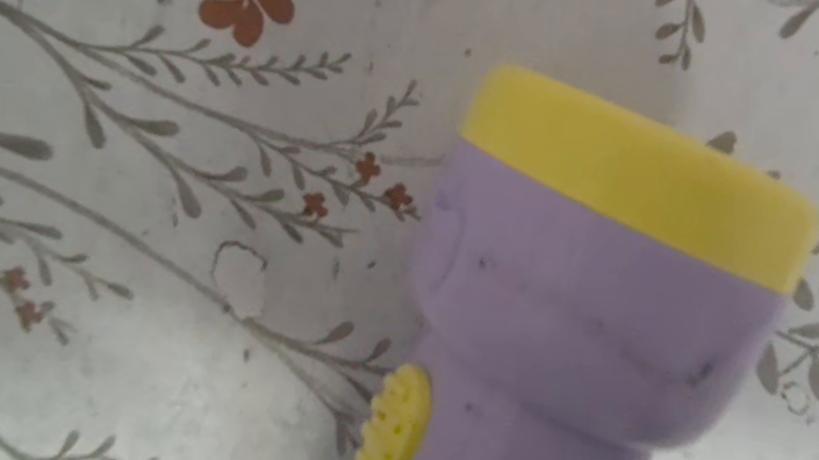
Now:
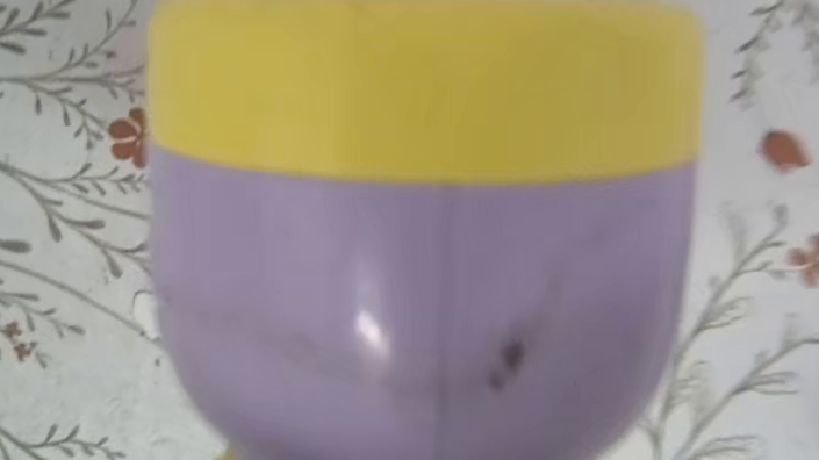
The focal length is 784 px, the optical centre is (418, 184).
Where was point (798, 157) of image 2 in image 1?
out of view
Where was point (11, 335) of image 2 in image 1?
[11, 287]
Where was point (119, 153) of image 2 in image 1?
[211, 17]
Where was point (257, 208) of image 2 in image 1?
moved
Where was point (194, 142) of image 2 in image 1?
moved
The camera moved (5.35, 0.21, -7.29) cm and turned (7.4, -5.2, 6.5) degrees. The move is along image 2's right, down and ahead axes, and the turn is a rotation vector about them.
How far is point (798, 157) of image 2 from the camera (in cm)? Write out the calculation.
Same point in image 1: out of view, so can't triangulate
Estimated depth ≈ 18.6 cm
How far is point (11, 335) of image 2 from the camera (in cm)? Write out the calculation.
Same point in image 1: (11, 287)
Lens distortion: small, but non-square pixels can throw off triangulation
Estimated depth ≈ 20.0 cm
